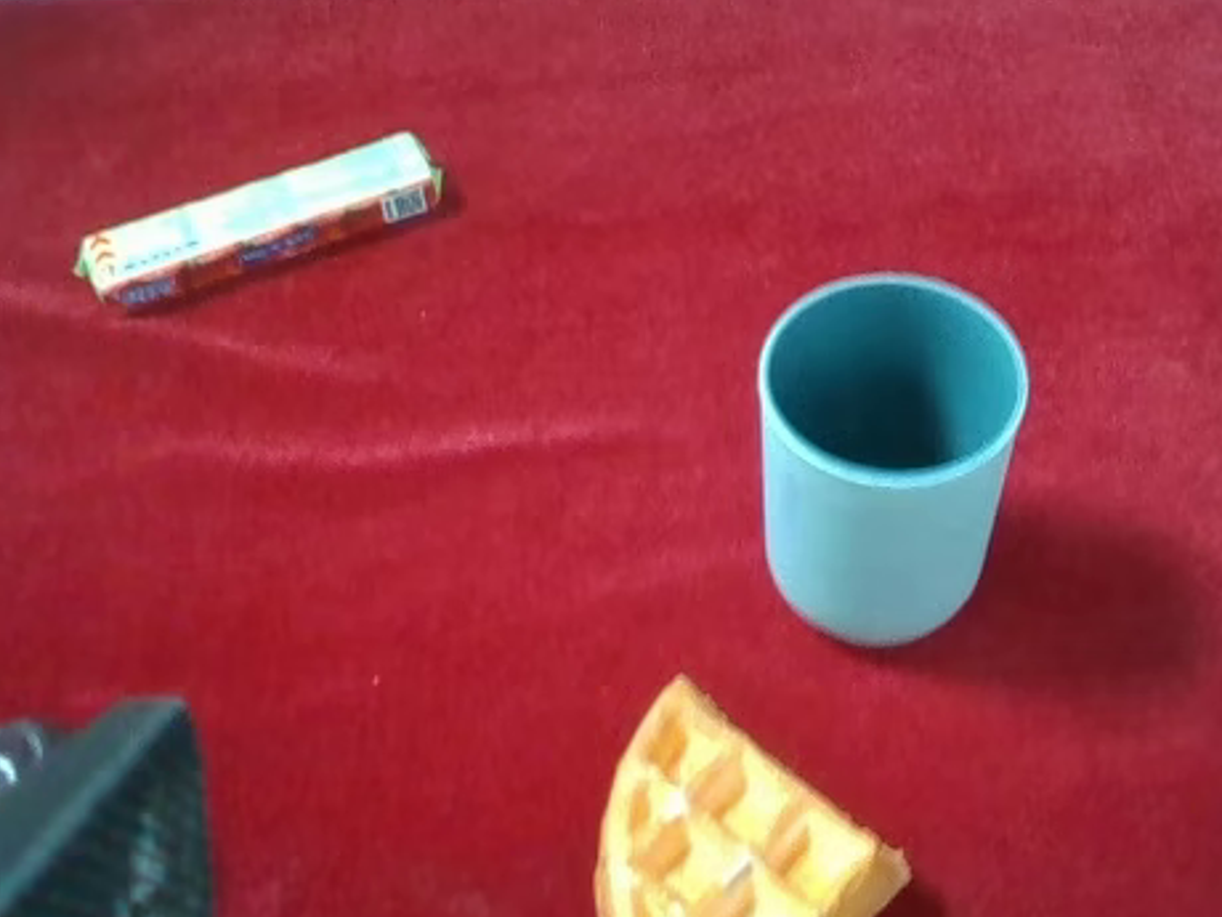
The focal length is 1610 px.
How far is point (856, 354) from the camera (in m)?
0.477
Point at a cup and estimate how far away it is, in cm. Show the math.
Pixel: (888, 376)
Endpoints: (825, 629), (922, 278)
Size in pixels = sqrt((922 - 825)^2 + (629 - 278)^2) = 364 px
True size: about 11.1 cm
Depth = focal length * true size / size in pixels = 1610 * 11.1 / 364 = 49.1 cm
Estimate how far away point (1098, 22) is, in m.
0.676
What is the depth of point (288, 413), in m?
0.565
